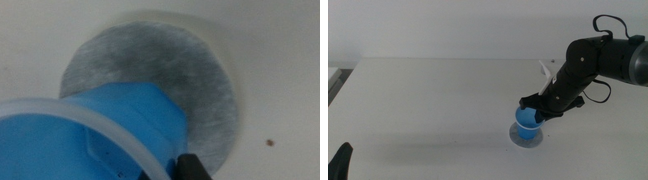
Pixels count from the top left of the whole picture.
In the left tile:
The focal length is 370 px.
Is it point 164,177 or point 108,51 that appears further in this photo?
point 108,51

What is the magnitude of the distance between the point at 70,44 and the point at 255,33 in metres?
0.09

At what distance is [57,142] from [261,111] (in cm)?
9.6

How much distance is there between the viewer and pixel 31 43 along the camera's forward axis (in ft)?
0.61

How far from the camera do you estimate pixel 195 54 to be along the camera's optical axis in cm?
17.2

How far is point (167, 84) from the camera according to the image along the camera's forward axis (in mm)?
176

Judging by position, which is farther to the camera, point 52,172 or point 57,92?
point 57,92

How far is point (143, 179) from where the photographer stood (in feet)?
0.33

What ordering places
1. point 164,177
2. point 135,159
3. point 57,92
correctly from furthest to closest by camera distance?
point 57,92 > point 135,159 > point 164,177

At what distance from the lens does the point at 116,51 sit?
0.18 meters

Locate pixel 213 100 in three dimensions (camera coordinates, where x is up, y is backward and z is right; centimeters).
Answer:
(-0.5, -17.4, 2.5)

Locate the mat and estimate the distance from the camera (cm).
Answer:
(163, 71), 17.5 cm

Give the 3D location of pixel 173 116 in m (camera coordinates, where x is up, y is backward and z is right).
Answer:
(-0.012, -0.174, 0.006)

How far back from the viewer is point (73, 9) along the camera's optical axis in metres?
0.18

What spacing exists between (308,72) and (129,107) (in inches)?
3.19

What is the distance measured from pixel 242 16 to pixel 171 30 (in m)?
0.03

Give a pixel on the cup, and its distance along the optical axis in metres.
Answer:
(44, 165), 0.166 metres

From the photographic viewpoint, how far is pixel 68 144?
0.18 m

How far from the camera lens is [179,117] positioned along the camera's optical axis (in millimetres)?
176
